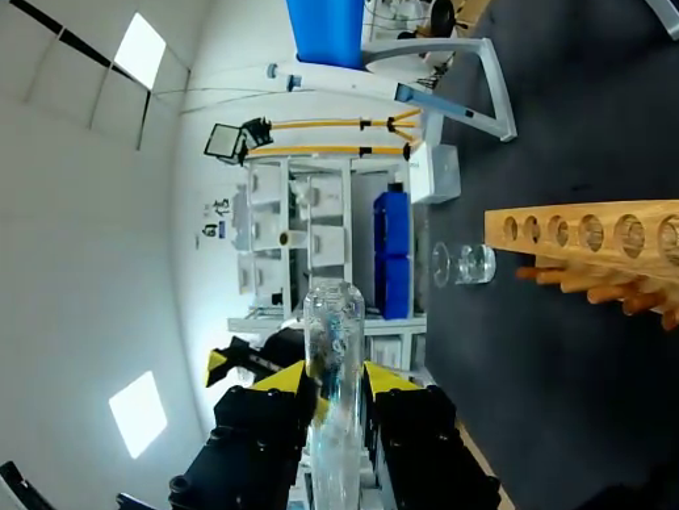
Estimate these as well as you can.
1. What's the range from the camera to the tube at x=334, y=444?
~0.11 metres
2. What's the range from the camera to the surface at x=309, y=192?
~1.72 metres
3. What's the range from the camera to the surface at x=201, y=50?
~2.25 metres
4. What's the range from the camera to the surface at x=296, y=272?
~2.23 metres
